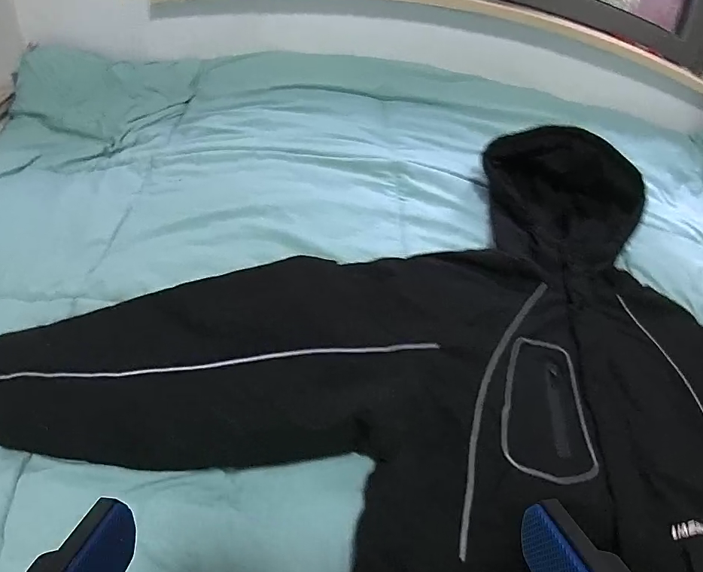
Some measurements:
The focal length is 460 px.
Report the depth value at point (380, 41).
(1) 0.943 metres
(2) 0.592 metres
(1) 0.943 metres
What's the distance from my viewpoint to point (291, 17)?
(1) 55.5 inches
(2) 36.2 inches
(2) 36.2 inches
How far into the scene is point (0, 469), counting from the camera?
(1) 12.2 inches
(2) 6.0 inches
(1) 12.2 inches
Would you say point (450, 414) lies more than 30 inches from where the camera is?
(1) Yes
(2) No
(2) No
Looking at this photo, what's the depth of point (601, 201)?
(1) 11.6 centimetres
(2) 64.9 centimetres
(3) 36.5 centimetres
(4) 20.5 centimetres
(2) 64.9 centimetres
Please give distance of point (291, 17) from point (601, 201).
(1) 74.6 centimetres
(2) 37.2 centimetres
(1) 74.6 centimetres
